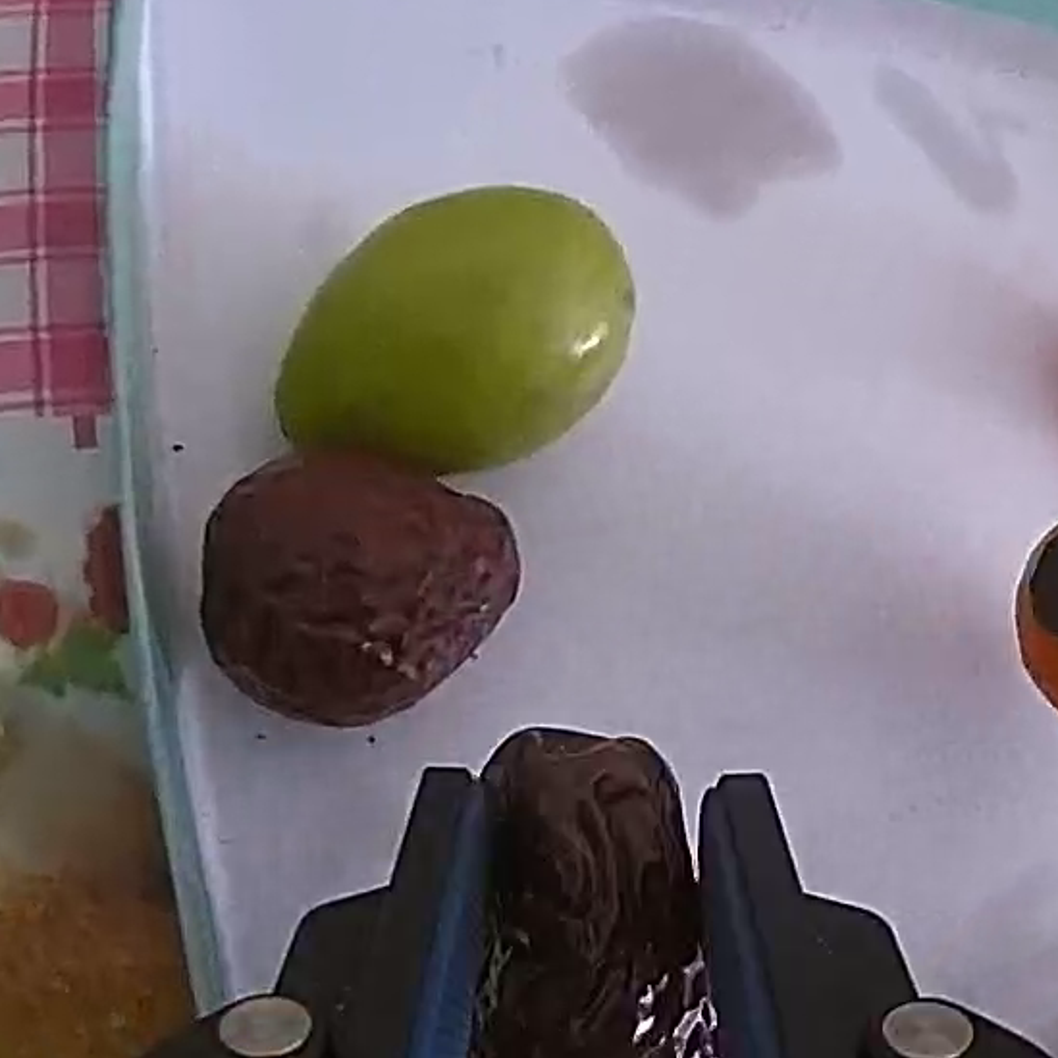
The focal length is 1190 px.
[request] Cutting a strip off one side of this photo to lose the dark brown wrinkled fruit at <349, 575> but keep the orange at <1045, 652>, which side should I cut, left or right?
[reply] left
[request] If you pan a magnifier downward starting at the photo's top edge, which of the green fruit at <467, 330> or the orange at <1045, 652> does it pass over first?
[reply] the green fruit
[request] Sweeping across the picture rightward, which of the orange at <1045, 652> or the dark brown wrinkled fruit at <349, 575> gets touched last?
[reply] the orange
